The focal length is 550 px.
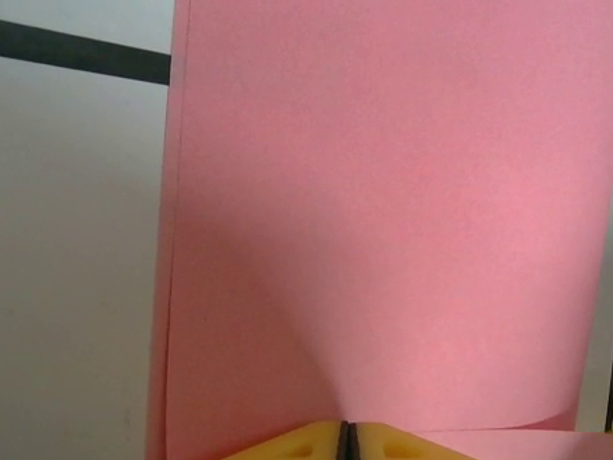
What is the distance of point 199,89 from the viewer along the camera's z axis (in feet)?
0.253

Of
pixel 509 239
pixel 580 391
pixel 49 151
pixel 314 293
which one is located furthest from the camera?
pixel 580 391

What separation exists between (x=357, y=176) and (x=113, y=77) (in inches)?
1.60

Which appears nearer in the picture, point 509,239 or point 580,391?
point 509,239

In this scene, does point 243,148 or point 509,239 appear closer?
point 243,148

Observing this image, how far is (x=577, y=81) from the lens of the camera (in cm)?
12.2

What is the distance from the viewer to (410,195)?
0.099 m

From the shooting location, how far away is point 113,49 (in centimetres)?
7.1

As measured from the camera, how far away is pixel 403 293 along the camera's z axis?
0.100m

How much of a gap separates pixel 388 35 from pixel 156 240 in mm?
51

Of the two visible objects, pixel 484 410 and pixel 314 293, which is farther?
pixel 484 410

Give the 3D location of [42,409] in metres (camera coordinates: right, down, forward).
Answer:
(-0.033, 0.022, 0.070)

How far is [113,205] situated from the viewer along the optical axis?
0.073 m

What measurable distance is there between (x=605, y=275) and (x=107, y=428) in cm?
12.2

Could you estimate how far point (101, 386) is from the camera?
7.4 centimetres

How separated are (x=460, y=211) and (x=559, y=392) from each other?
0.059 meters

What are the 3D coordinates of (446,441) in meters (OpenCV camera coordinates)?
(0.029, 0.044, 0.111)

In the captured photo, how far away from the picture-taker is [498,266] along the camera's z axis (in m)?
0.114

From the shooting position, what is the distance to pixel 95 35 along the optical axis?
0.070 metres

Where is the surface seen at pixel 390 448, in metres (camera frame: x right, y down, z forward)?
(0.012, 0.032, 0.079)

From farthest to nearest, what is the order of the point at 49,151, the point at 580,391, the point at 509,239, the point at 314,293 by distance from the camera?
the point at 580,391 → the point at 509,239 → the point at 314,293 → the point at 49,151

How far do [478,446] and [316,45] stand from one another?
0.291ft

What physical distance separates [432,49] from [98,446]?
0.273 feet
